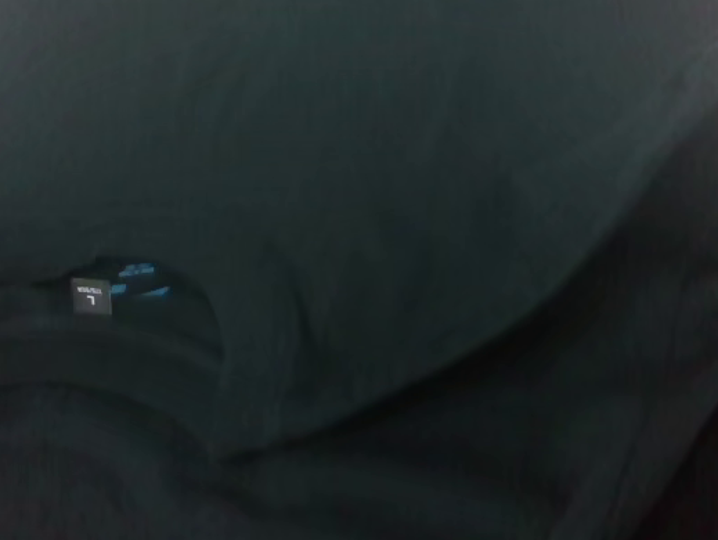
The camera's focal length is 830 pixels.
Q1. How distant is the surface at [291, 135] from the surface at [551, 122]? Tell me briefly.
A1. Measured point to point, the surface at [551, 122] and the surface at [291, 135] are 11.5 cm apart.

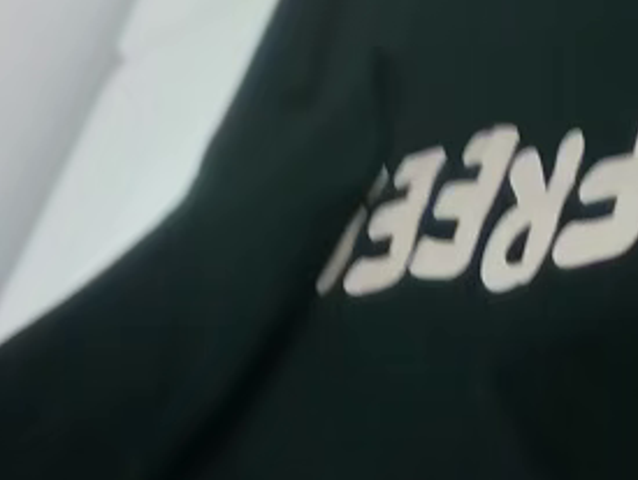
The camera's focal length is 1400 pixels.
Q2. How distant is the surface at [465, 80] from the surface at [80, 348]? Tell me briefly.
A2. Measured point to point, the surface at [80, 348] and the surface at [465, 80] are 17.2 cm apart.

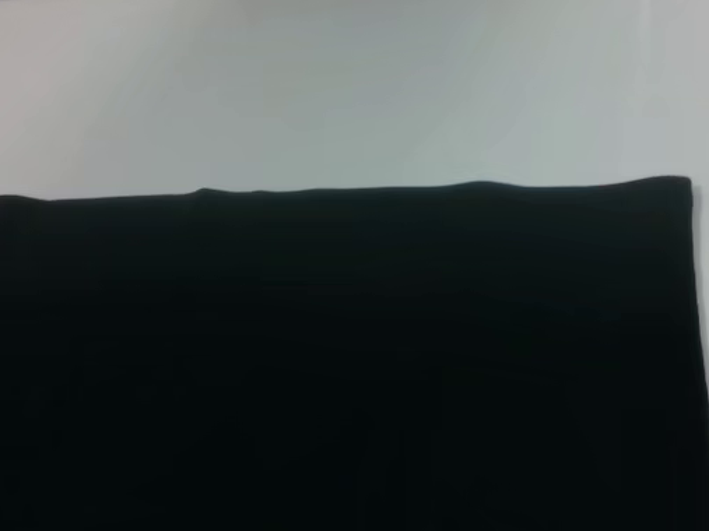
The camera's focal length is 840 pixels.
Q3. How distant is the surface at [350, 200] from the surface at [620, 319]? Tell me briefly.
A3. Measured point to point, the surface at [620, 319] and the surface at [350, 200] are 17.6 cm apart.

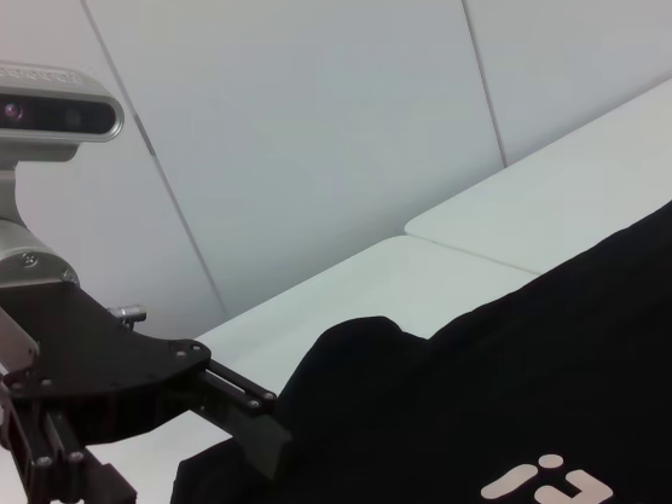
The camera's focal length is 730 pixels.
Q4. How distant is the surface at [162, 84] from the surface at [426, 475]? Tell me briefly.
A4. Measured point to point, the surface at [426, 475] and the surface at [162, 84] are 49.6 cm apart.

